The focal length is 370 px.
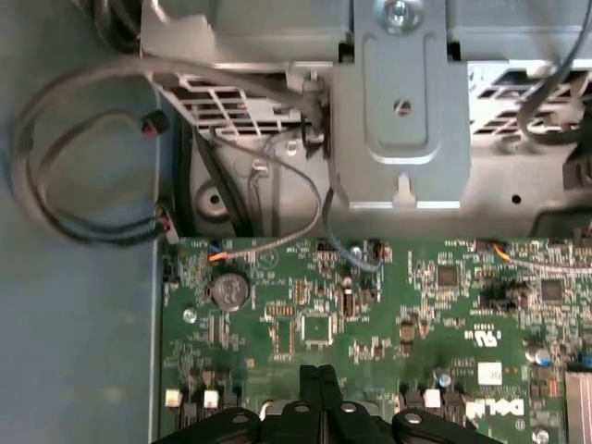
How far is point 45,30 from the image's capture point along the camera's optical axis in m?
0.121

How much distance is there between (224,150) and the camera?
9.22 inches

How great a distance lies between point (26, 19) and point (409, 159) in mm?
132

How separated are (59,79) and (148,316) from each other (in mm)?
133

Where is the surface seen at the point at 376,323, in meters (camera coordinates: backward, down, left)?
(-0.206, 0.055, -0.045)

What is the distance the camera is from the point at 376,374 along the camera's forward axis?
0.204 meters

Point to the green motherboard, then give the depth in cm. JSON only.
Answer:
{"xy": [388, 306], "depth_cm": 20.7}

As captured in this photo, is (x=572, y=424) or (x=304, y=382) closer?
(x=304, y=382)

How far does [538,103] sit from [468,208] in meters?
0.089

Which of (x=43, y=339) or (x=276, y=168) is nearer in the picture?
(x=43, y=339)

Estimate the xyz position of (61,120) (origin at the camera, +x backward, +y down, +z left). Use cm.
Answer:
(-12.0, -3.5, 7.8)

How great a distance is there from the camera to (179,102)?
17.2 cm

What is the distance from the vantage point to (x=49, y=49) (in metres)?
0.123

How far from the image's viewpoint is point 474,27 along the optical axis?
13.2 cm

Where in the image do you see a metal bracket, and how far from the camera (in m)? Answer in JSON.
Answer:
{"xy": [398, 111], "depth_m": 0.130}

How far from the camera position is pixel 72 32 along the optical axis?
0.135 meters

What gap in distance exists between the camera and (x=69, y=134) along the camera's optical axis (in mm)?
113

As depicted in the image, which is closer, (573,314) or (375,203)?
(375,203)
